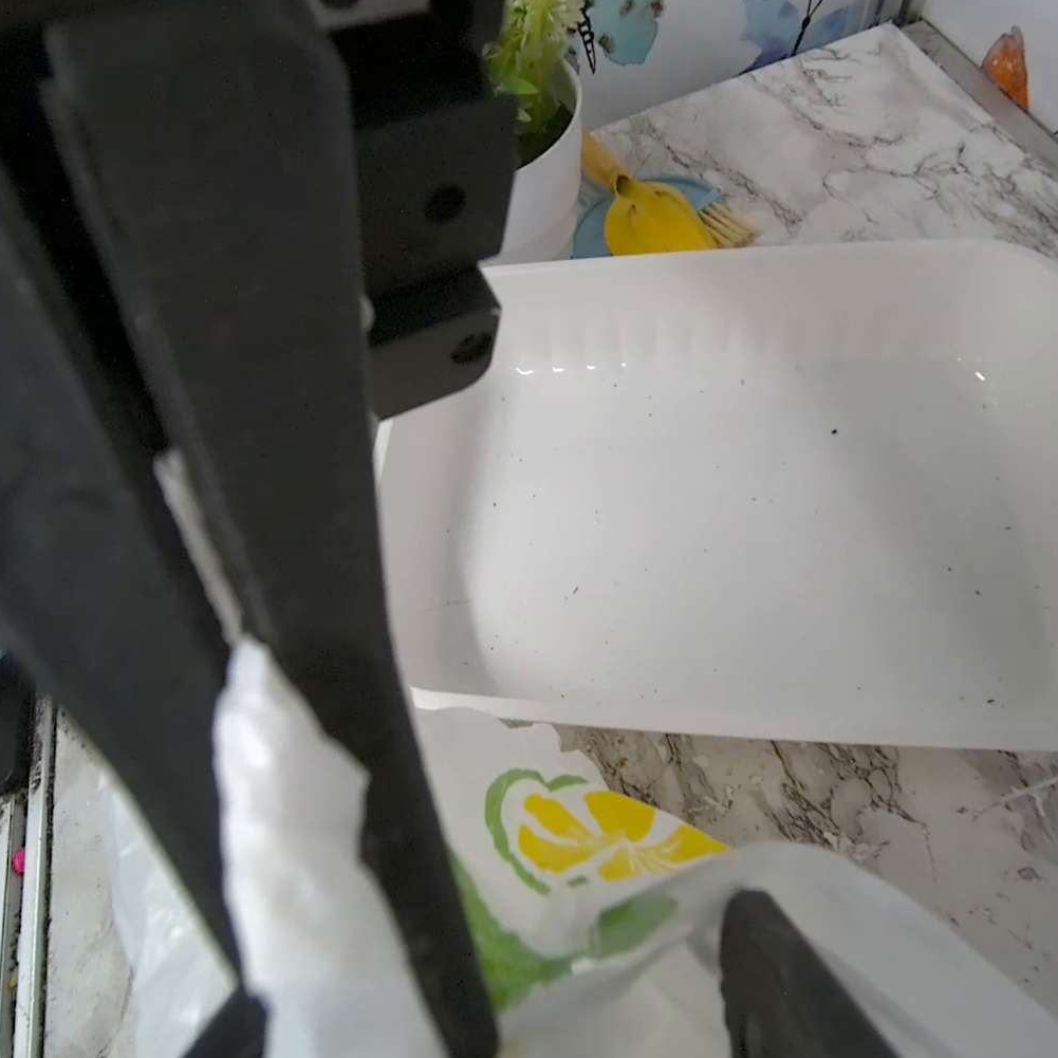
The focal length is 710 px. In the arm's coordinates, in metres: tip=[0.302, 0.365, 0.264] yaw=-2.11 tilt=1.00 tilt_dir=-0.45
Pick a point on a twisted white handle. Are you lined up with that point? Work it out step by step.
Twisted white handle: at (307, 894)
Spot straight below the gripper: (591, 967)
Offset right in the picture ≈ -0.011 m
Offset up in the picture ≈ 0.001 m
Picture right, in the arm's axes = (cos(yaw), sin(yaw)) = (cos(-2.11), sin(-2.11)) = (-0.513, -0.858)
Picture up, in the arm's axes = (-sin(yaw), cos(yaw)) = (0.858, -0.513)
Move = offset right × picture right + offset up × picture up = -0.011 × (-0.513, -0.858) + 0.001 × (0.858, -0.513) = (0.007, 0.009) m
Target = tip + move = (0.302, 0.365) + (0.007, 0.009) = (0.309, 0.374) m
Length of the move = √(0.007² + 0.009²) = 0.011 m
Lined up (within 0.02 m)? 0.011 < 0.02, so yes
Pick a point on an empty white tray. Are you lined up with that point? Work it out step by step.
Empty white tray: at (812, 519)
Spot straight below the gripper: (591, 967)
Offset right in the picture ≈ 0.128 m
Offset up in the picture ≈ 0.199 m
Picture right, in the arm's axes = (cos(yaw), sin(yaw)) = (cos(-2.11), sin(-2.11)) = (-0.513, -0.858)
Picture up, in the arm's axes = (-sin(yaw), cos(yaw)) = (0.858, -0.513)
Move = offset right × picture right + offset up × picture up = 0.128 × (-0.513, -0.858) + 0.199 × (0.858, -0.513) = (0.105, -0.212) m
Target = tip + move = (0.302, 0.365) + (0.105, -0.212) = (0.407, 0.153) m
Length of the move = √(0.105² + (-0.212)²) = 0.237 m
Lined up (within 0.02 m)? 0.237 ≥ 0.02, so no
